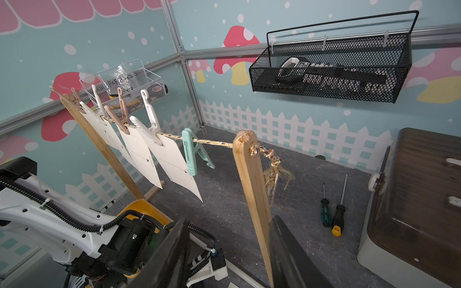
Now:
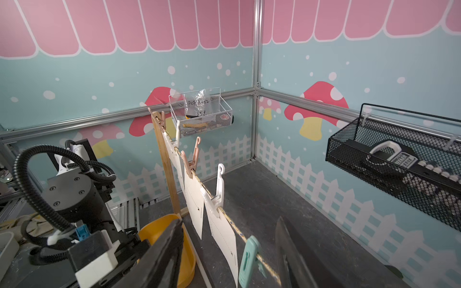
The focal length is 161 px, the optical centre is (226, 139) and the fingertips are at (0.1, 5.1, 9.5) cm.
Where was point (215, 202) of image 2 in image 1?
[152, 129]
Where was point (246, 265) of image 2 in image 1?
[188, 154]
